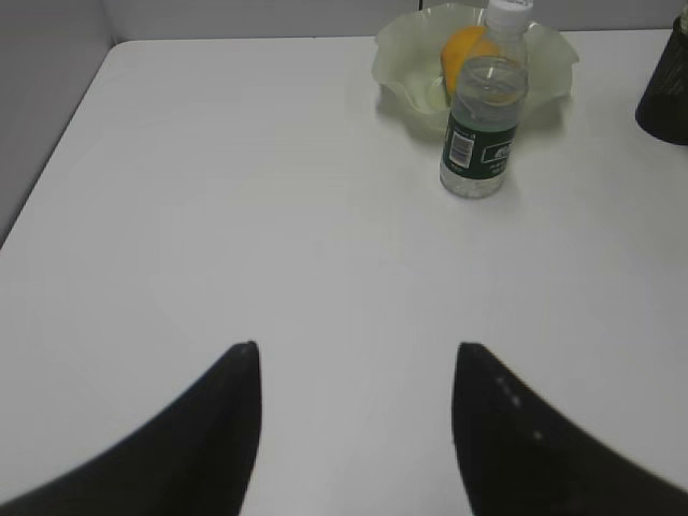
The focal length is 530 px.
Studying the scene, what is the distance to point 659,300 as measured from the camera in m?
0.407

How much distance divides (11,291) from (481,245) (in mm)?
380

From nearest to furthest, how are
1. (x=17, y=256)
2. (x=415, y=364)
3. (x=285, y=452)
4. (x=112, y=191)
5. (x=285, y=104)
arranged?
(x=285, y=452) < (x=415, y=364) < (x=17, y=256) < (x=112, y=191) < (x=285, y=104)

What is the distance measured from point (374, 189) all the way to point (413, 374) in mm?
190

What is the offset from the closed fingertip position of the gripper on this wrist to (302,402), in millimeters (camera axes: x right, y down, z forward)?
(-31, 74, 236)

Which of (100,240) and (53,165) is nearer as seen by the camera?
(100,240)

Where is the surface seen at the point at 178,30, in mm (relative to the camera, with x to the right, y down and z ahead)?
(-210, -266, 677)

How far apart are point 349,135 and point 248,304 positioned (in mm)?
227

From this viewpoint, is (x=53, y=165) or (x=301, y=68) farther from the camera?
(x=301, y=68)

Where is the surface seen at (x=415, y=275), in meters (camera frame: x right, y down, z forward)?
(0.058, 0.029, 0.426)

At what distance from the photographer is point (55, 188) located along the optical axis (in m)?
0.500

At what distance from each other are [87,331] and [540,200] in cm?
39.2

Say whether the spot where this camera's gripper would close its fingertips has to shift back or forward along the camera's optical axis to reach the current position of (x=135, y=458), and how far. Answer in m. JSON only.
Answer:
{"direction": "back", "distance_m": 0.046}

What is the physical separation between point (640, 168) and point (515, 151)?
0.379 ft

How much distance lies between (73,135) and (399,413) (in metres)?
0.438

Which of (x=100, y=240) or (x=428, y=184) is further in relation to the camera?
(x=428, y=184)

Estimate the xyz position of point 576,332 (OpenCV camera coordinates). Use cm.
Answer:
(17.0, 6.8, 38.9)

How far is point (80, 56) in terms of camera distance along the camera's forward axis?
593 millimetres

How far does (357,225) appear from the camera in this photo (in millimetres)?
465

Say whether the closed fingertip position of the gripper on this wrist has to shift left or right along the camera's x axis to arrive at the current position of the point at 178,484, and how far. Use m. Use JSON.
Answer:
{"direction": "left", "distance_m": 0.024}

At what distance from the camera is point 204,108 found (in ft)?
1.927

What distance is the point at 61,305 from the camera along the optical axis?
0.411m

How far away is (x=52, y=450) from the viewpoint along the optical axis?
337mm

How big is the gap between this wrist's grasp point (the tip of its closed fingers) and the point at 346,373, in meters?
0.256

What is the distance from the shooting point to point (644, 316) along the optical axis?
39.8 cm

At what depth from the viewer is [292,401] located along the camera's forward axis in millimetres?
356

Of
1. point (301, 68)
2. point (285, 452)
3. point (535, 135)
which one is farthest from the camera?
point (301, 68)
